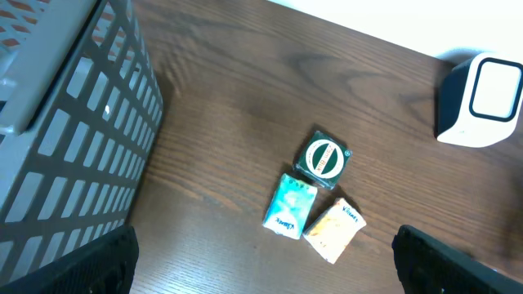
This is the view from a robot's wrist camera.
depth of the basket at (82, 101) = 16.5 centimeters
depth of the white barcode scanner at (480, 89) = 37.0 centimeters
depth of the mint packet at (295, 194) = 35.5 centimeters
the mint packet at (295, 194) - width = 5.1 centimeters
